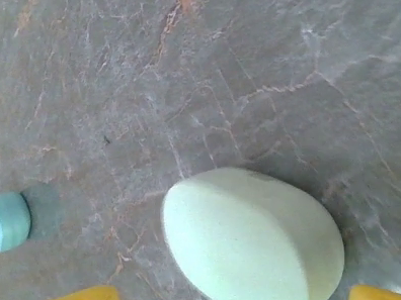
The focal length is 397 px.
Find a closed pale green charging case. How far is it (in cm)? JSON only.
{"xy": [253, 251], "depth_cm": 10.5}
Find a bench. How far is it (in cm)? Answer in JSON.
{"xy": [329, 38], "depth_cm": 10.4}
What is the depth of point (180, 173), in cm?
16.4
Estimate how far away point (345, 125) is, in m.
0.106
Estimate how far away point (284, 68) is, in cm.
11.7
